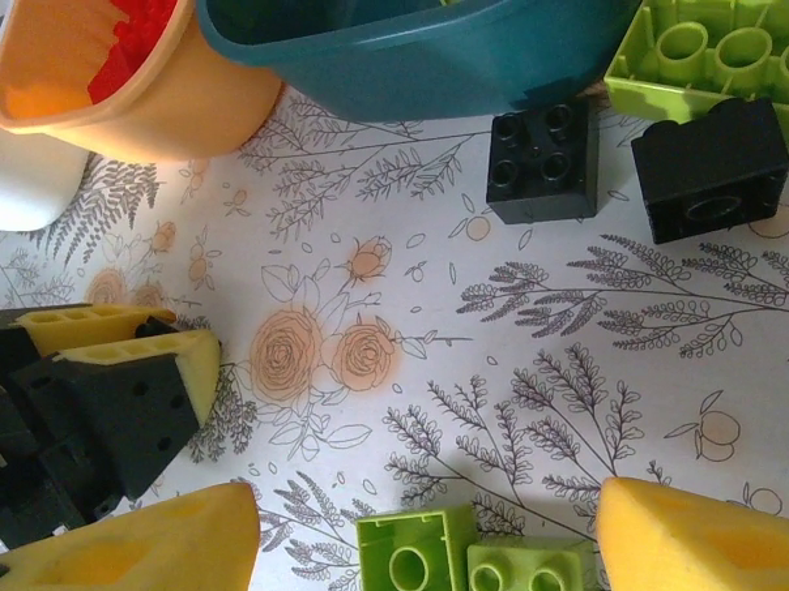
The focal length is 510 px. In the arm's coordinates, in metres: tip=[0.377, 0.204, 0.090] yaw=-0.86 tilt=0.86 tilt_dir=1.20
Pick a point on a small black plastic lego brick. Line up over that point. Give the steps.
Small black plastic lego brick: at (712, 172)
Where the gripper would land: (543, 489)
Offset right in the picture ≈ 0.058 m
Offset up in the picture ≈ 0.074 m
Picture right, in the arm's axes = (cos(yaw), sin(yaw)) = (cos(-0.86), sin(-0.86)) = (0.652, -0.758)
Picture up, in the arm's axes = (-sin(yaw), cos(yaw)) = (0.758, 0.652)
Move = offset right · picture right + offset up · picture up = 0.058 · (0.652, -0.758) + 0.074 · (0.758, 0.652) = (0.094, 0.004) m
Target = tip + move = (0.377, 0.204) + (0.094, 0.004) = (0.471, 0.208) m
Length of the move = √(0.094² + 0.004²) = 0.094 m
Lined up to begin with (within 0.02 m)? 0.094 ≥ 0.02, so no
